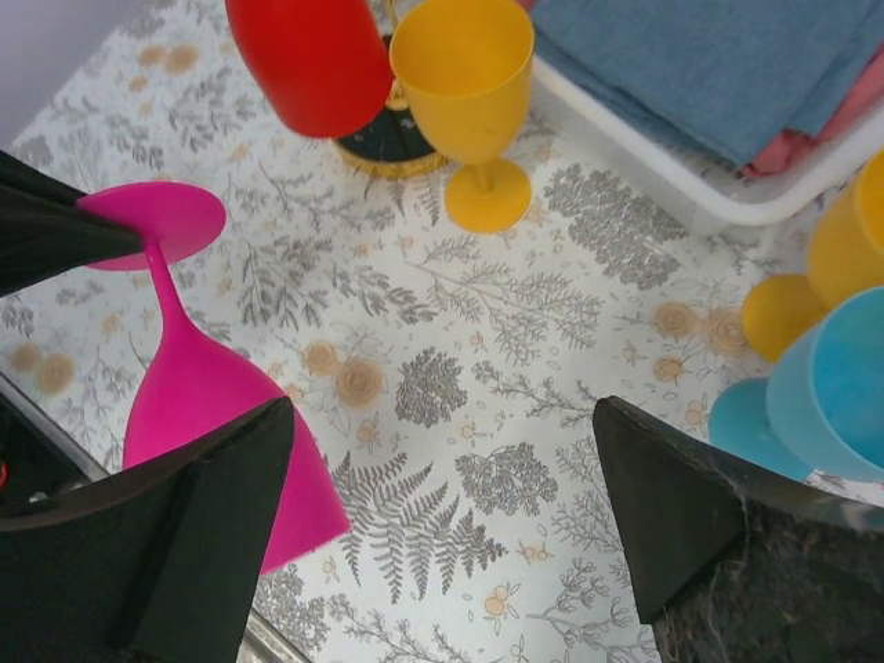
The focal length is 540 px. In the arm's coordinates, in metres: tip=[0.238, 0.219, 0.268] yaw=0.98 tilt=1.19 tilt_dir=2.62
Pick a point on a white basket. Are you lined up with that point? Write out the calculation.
White basket: at (698, 189)
Spot straight below the gripper: (511, 471)
Gap right in the picture ≈ 0.125 m
Gap up in the picture ≈ 0.157 m
Picture right, in the arm's axes = (cos(yaw), sin(yaw)) = (cos(0.98), sin(0.98)) = (0.557, 0.830)
Picture up, in the arm's axes = (-sin(yaw), cos(yaw)) = (-0.830, 0.557)
Move = gap right × picture right + gap up × picture up = 0.125 × (0.557, 0.830) + 0.157 × (-0.830, 0.557) = (-0.061, 0.191) m
New position = tip + move = (0.238, 0.219) + (-0.061, 0.191) = (0.177, 0.410) m
Length of the move = √((-0.061)² + 0.191²) = 0.201 m
Lined up (within 0.02 m)? 0.201 ≥ 0.02, so no
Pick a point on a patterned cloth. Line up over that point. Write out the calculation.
Patterned cloth: at (446, 358)
Spot straight below the gripper: (511, 471)
Gap right in the picture ≈ -0.048 m
Gap up in the picture ≈ 0.088 m
Picture right, in the arm's axes = (cos(yaw), sin(yaw)) = (cos(0.98), sin(0.98)) = (0.557, 0.830)
Picture up, in the arm's axes = (-sin(yaw), cos(yaw)) = (-0.830, 0.557)
Move = gap right × picture right + gap up × picture up = -0.048 × (0.557, 0.830) + 0.088 × (-0.830, 0.557) = (-0.100, 0.009) m
New position = tip + move = (0.238, 0.219) + (-0.100, 0.009) = (0.138, 0.228) m
Length of the move = √((-0.100)² + 0.009²) = 0.100 m
Lined up to begin with (within 0.02 m)? 0.100 ≥ 0.02, so no
